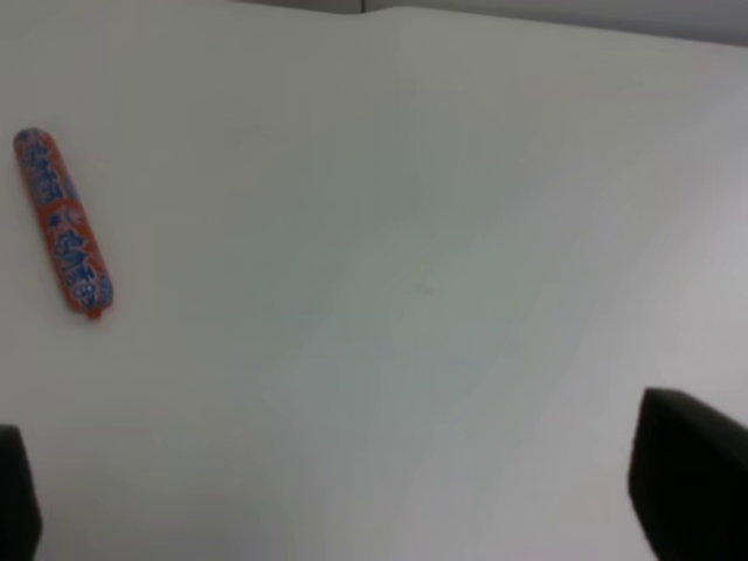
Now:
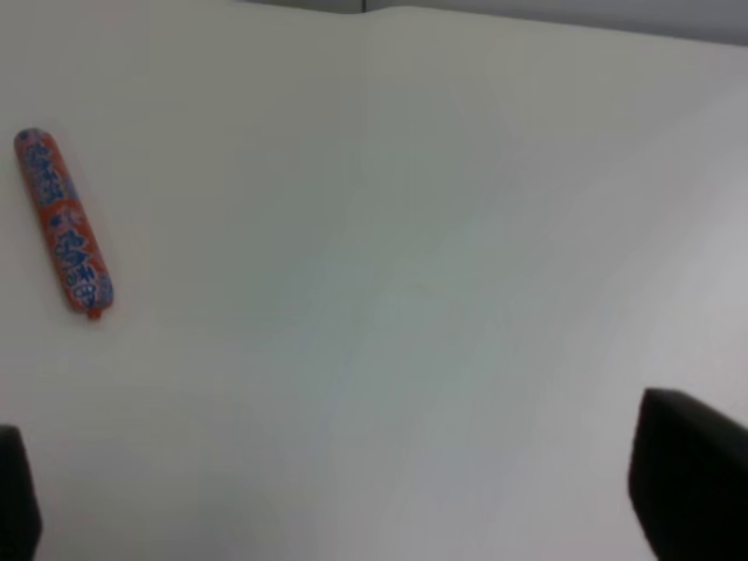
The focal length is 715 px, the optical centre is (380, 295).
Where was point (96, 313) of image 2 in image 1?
[96, 313]
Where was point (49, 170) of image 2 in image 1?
[49, 169]
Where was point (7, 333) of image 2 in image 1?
[7, 333]
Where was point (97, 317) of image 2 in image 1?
[97, 317]
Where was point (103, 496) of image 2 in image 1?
[103, 495]
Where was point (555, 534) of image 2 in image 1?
[555, 533]
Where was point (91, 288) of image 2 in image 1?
[91, 287]
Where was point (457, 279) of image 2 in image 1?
[457, 279]
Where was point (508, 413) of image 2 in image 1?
[508, 412]
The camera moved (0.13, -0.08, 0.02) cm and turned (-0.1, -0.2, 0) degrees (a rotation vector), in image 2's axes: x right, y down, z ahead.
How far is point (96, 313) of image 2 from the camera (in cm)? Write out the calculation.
Match in image 1: (96, 313)
Lens distortion: small
Without the rotation = (96, 313) rotated by (0.1, 0.2, 0) degrees = (99, 312)
Disparity in x = 99 - 96 = 3 px, too small to triangulate
Depth: about 42.3 cm
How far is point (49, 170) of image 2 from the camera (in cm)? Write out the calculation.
Match in image 1: (49, 169)
Lens distortion: small
Without the rotation = (49, 169) rotated by (0.1, 0.2, 0) degrees = (52, 168)
Disparity in x = 52 - 49 = 3 px, too small to triangulate
Depth: about 46.6 cm
